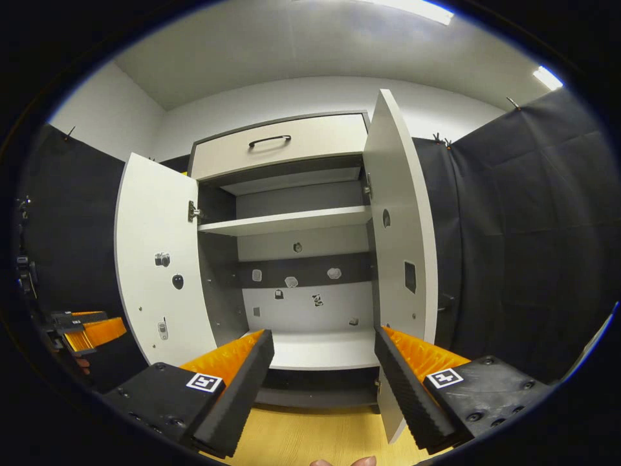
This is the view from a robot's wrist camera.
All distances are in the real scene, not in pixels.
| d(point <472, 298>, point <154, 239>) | 69 cm |
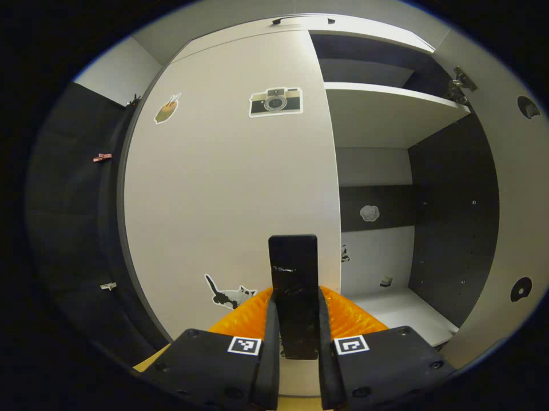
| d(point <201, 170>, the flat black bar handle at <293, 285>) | 14 cm |
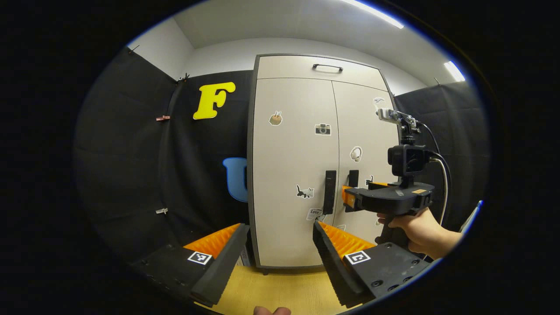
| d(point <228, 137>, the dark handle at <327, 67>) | 67 cm |
